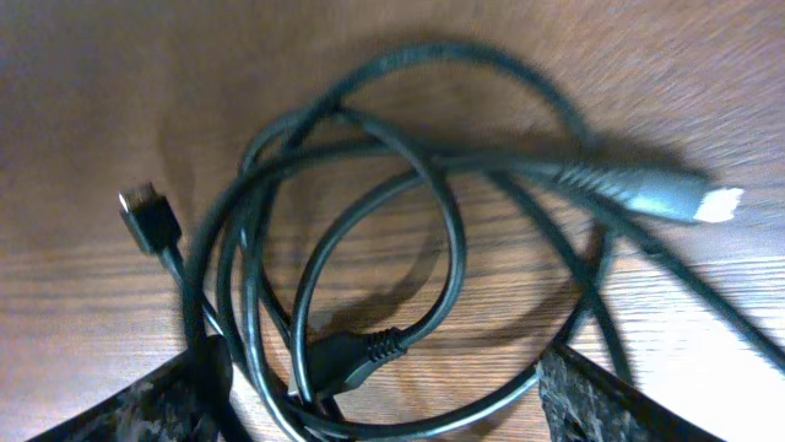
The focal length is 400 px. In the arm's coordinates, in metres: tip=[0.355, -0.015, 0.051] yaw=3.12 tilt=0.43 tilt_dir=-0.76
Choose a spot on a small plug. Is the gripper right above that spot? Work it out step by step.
Small plug: at (149, 215)
Spot straight below the gripper: (430, 304)
Error right in the image ≈ -0.105 m
Error up in the image ≈ 0.028 m
Image right, in the arm's axes = (cos(yaw), sin(yaw)) = (cos(3.12), sin(3.12)) = (-1.000, 0.022)
Image up, in the arm's axes = (-sin(yaw), cos(yaw)) = (-0.022, -1.000)
Move = error right · image right + error up · image up = -0.105 · (-1.000, 0.022) + 0.028 · (-0.022, -1.000) = (0.104, -0.030) m
Goal = tip + move = (0.355, -0.015) + (0.104, -0.030) = (0.459, -0.045) m
Length of the move = √(0.104² + (-0.030)²) = 0.108 m
Lined up (within 0.02 m)? 0.108 ≥ 0.02, so no
